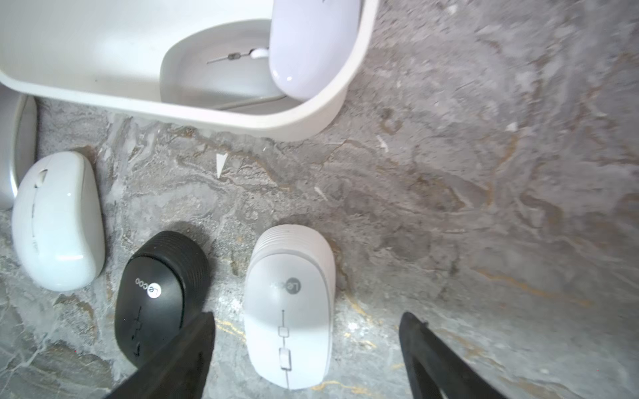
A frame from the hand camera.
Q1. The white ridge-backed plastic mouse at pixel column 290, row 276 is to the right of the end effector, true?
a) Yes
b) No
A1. b) No

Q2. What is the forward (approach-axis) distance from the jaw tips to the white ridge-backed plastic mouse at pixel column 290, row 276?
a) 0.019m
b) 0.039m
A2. b) 0.039m

